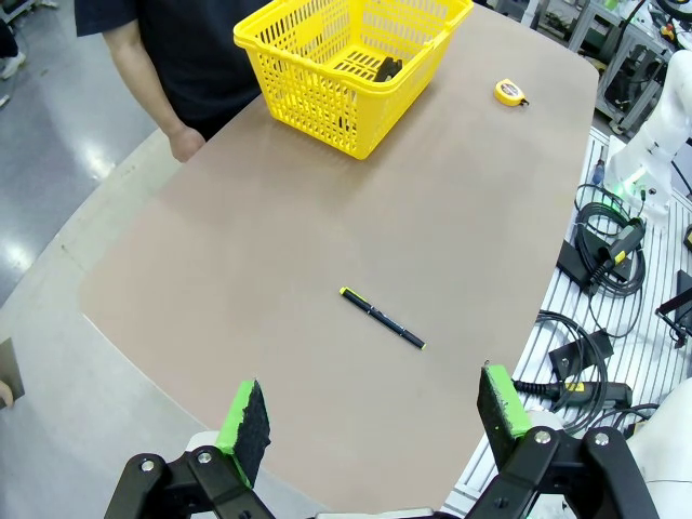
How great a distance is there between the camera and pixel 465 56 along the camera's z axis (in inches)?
30.28

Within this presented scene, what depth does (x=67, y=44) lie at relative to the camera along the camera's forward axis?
2.21m

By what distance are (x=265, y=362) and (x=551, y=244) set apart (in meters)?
0.47

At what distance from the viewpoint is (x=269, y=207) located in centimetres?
57.1

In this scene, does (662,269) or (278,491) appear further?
(278,491)

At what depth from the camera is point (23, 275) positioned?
1412mm

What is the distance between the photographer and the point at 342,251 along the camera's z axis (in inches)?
21.58

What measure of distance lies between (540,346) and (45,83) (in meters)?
3.18

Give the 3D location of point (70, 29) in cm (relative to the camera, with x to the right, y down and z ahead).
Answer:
(-233.3, -198.0, 230.3)

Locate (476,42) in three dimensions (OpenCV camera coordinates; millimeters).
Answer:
(314, -527, 801)

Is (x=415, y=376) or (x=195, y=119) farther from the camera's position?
(x=195, y=119)

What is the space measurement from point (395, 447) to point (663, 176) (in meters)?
0.90

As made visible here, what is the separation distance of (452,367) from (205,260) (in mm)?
368

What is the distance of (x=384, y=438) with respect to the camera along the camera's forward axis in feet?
1.46

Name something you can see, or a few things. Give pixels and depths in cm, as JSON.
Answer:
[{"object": "desk", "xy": [271, 269], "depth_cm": 53.0}]

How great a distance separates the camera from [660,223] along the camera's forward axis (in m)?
0.78

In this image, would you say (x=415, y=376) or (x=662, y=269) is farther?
(x=662, y=269)

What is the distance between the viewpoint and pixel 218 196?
575 millimetres
